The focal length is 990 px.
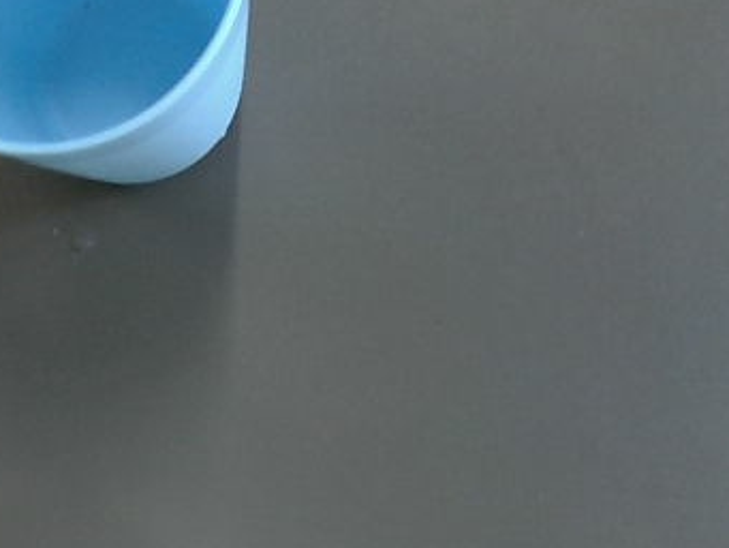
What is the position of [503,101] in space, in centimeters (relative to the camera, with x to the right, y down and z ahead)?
(3.5, -4.3, 25.8)

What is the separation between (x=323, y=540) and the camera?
246mm

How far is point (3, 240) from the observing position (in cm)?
25.3

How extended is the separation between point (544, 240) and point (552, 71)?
0.140ft

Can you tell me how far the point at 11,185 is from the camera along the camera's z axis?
254 millimetres

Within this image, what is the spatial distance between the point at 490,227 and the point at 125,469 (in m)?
0.111

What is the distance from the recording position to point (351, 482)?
247 mm

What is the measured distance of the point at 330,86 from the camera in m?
0.258

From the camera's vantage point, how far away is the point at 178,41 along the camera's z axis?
0.256 m

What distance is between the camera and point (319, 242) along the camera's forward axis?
25.4 cm

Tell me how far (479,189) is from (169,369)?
91 millimetres

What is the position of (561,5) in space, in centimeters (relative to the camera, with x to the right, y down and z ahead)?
(4.9, -6.7, 26.1)

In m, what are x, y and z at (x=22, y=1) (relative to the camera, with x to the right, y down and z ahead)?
(-0.083, -0.066, 0.236)

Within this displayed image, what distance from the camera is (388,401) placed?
250mm

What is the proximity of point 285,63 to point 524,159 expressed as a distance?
0.216 ft

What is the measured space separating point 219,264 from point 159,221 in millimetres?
19

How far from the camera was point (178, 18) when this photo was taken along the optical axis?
10.10 inches

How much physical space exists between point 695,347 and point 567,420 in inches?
1.40
